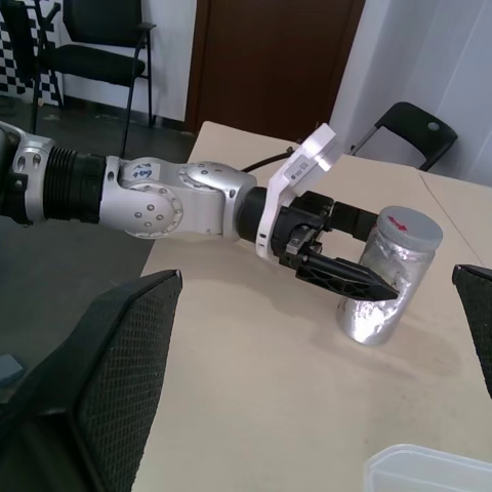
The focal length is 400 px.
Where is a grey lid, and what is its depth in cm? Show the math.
Position in the image: (405, 226)
Edges: (378, 217), (440, 240)
Apparent size = sqrt((440 - 378)^2 + (240 - 217)^2) = 66 px
Physical size ≈ 4.7 cm
Depth = focal length * physical size / apparent size = 400 * 4.7 / 66 = 28.5 cm
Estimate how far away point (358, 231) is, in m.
0.350
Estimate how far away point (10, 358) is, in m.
1.030
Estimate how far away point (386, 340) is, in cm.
35.3
